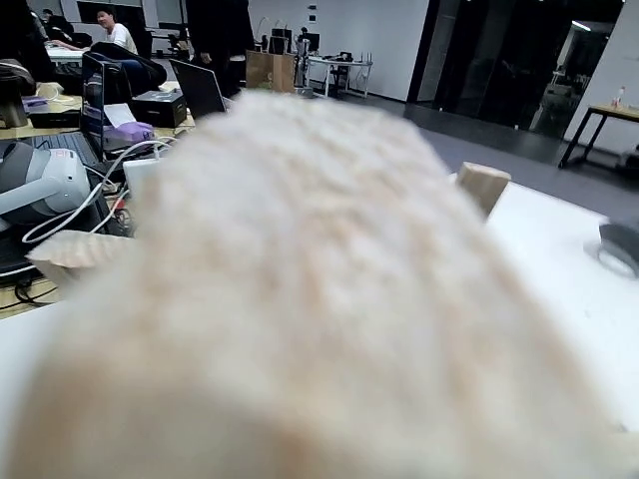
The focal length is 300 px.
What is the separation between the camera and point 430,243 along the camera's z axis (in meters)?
0.069

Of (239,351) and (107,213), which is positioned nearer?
(239,351)

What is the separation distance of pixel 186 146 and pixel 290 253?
0.051 meters

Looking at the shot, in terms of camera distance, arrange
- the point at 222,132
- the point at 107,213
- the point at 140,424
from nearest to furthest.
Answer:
the point at 140,424, the point at 222,132, the point at 107,213

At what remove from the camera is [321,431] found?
4.1 cm

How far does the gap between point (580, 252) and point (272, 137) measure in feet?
2.538

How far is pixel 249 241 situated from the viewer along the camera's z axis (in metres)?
0.061

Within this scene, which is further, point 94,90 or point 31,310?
point 94,90

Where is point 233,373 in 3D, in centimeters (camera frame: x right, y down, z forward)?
(-1.2, 1.8, 4.3)

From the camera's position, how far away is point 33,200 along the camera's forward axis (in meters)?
0.439

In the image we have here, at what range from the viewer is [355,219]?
2.81 inches

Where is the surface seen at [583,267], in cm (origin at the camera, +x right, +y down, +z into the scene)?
(51.1, 3.9, 58.3)

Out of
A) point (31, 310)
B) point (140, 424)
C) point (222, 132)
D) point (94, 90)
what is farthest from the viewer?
point (94, 90)

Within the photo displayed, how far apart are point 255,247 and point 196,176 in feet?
0.094

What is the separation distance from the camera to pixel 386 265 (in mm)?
62

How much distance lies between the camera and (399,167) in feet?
0.312

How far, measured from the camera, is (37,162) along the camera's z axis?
1.556 feet

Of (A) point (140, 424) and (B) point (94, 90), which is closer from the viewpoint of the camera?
(A) point (140, 424)

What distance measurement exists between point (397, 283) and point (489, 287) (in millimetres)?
24

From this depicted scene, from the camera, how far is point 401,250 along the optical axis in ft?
0.214

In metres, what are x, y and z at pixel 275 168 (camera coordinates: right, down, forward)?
(-0.012, -0.023, 0.086)

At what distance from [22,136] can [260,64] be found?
2.672ft
